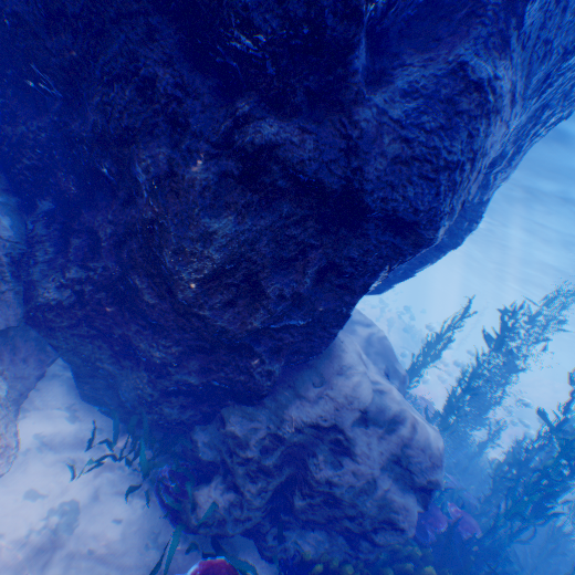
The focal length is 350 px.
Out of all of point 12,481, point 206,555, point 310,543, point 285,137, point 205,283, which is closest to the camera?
point 285,137

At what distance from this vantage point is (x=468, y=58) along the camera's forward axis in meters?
3.54

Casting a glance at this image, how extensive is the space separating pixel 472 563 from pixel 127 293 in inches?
301

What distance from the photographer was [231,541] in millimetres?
5376

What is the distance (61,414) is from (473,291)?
209 ft

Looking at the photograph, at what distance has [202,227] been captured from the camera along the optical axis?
138 inches

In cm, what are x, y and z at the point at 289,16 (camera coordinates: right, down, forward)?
(1, -227, 283)

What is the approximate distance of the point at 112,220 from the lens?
14.3 ft

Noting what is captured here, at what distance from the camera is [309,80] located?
324cm

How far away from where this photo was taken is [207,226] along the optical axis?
138 inches

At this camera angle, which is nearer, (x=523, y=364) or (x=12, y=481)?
(x=12, y=481)

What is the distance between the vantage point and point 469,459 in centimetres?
1279

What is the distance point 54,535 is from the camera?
4036 mm

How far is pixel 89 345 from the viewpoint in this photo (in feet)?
16.5

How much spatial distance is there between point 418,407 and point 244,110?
12.3m

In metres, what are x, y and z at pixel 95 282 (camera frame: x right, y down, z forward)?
(-2.43, -0.08, 4.48)

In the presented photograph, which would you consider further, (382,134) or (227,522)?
(227,522)

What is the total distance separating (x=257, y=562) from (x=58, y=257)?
5137 mm

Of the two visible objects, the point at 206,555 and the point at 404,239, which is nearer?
the point at 404,239

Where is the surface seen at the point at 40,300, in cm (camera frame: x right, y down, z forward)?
(-310, 15, 447)

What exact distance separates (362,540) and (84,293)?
5661 millimetres

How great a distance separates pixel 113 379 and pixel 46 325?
1267 mm

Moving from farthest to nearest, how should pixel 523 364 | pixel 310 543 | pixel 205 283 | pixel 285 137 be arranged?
pixel 523 364 → pixel 310 543 → pixel 205 283 → pixel 285 137
